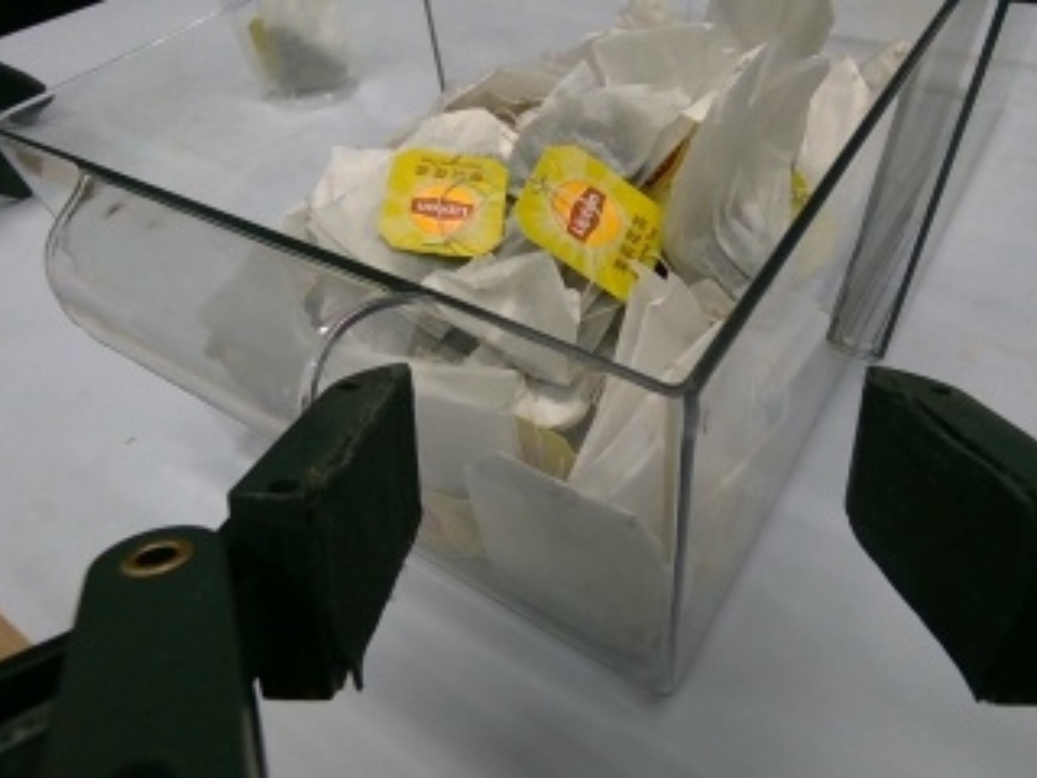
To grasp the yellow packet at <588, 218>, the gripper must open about 32 millimeters.
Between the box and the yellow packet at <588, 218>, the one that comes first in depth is the box.
